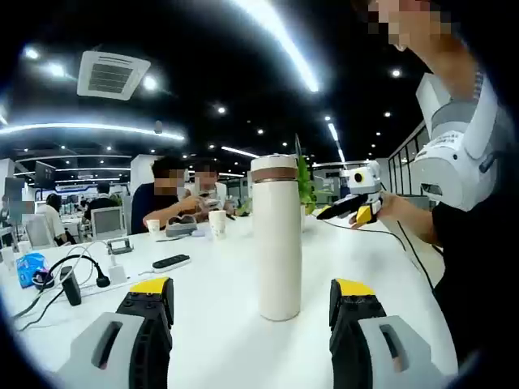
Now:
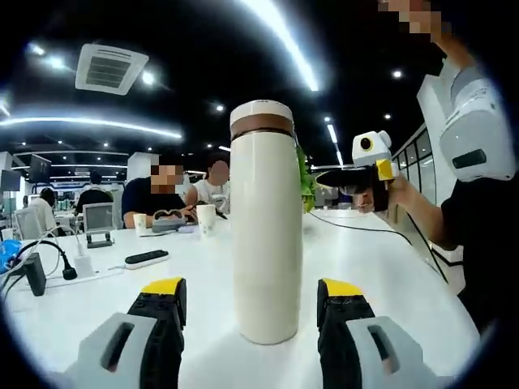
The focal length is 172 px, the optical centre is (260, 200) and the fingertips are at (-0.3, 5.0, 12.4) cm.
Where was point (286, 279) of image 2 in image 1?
[293, 275]
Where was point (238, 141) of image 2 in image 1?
[258, 185]
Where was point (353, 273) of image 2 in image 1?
[348, 267]
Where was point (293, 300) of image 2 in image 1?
[298, 287]
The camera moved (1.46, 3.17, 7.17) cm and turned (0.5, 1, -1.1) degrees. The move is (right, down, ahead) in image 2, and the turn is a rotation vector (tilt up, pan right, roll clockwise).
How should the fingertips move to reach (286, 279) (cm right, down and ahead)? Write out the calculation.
Same point in image 1: (293, 275)
Lens distortion: small
Without the rotation = (293, 275) rotated by (-0.5, -1, 1.1) degrees = (289, 277)
Shift in x = 289 - 286 = 3 px, too small to triangulate
Depth by eye ≈ 12.8 cm
Right of the camera ≈ 2.1 cm
Down from the camera ≈ 6.4 cm
Offset = (right, down, depth) - fingertips = (2.1, 6.4, 12.8) - (-0.3, 5.0, 12.4) = (2.4, 1.4, 0.4) cm
Is that point where the fingertips would close? maybe
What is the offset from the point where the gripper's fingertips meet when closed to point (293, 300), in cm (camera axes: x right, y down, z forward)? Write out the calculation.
Same point in image 1: (298, 287)
Lens distortion: too large to triangulate
Depth by eye ≈ 13.2 cm
Right of the camera ≈ 2.9 cm
Down from the camera ≈ 8.9 cm
Offset = (right, down, depth) - fingertips = (2.9, 8.9, 13.2) - (-0.3, 5.0, 12.4) = (3.2, 3.9, 0.8) cm
Is that point where the fingertips would close? no
